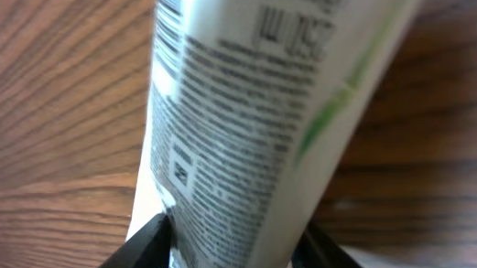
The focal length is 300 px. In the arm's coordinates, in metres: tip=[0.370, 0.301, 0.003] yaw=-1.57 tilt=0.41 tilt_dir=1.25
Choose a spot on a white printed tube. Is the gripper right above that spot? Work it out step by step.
White printed tube: at (280, 28)
Where the gripper would land: (231, 231)
Error right in the image ≈ 0.017 m
Error up in the image ≈ 0.061 m
Image right, in the arm's axes = (cos(yaw), sin(yaw)) = (cos(-1.57), sin(-1.57)) = (0.001, -1.000)
Image up, in the arm's axes = (-sin(yaw), cos(yaw)) = (1.000, 0.001)
Move = error right × image right + error up × image up = 0.017 × (0.001, -1.000) + 0.061 × (1.000, 0.001) = (0.061, -0.017) m
Target = tip + move = (0.370, 0.301) + (0.061, -0.017) = (0.431, 0.284) m
Length of the move = √(0.061² + (-0.017)²) = 0.063 m
Lined up (within 0.02 m)? 0.063 ≥ 0.02, so no
